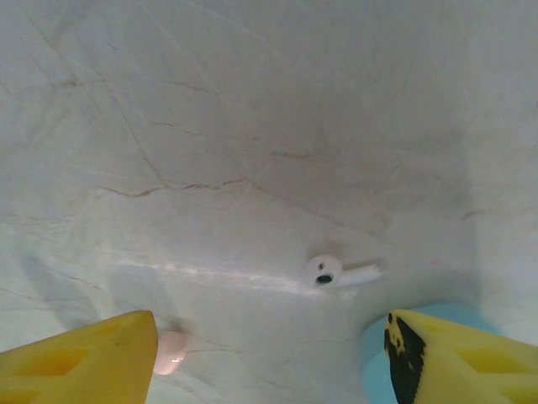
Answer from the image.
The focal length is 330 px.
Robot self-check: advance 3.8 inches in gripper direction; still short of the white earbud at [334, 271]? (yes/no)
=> No.
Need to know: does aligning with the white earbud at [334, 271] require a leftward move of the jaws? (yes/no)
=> No.
